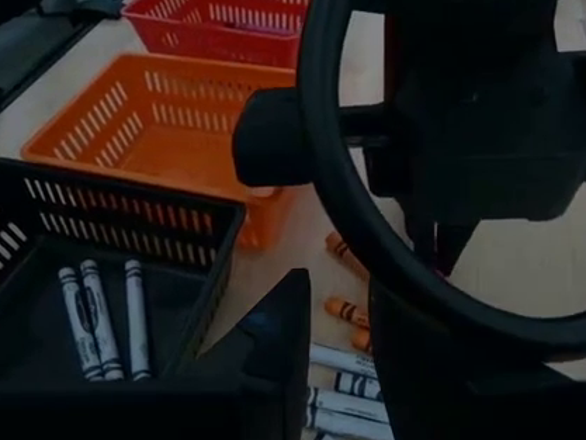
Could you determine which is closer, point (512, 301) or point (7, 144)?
point (512, 301)

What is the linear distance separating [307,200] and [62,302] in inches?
6.03

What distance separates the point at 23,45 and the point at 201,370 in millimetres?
2437

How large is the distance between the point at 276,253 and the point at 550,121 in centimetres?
17.1

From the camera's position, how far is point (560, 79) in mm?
129

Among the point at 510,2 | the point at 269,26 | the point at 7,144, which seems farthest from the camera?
the point at 269,26

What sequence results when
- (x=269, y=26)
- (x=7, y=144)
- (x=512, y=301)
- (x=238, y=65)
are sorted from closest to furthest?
(x=512, y=301) < (x=238, y=65) < (x=7, y=144) < (x=269, y=26)

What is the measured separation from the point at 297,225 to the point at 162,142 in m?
0.127

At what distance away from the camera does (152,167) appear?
317 millimetres

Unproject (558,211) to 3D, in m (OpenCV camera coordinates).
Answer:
(0.082, -0.003, 0.139)

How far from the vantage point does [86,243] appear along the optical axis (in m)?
0.273

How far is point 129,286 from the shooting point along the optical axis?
0.807 ft

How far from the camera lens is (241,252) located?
0.269m

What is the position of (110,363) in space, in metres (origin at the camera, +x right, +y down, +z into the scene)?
(-0.087, 0.068, 0.218)

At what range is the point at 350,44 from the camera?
414 mm

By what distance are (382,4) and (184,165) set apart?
23.7 cm

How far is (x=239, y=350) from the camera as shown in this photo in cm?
6.7

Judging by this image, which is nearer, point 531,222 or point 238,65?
point 531,222

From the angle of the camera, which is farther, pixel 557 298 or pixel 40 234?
pixel 40 234

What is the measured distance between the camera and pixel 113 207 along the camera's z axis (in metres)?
0.245

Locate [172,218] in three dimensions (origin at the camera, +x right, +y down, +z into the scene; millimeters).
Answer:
(-63, -1, 238)

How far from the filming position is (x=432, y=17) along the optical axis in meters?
0.108

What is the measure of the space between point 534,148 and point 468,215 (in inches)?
1.18
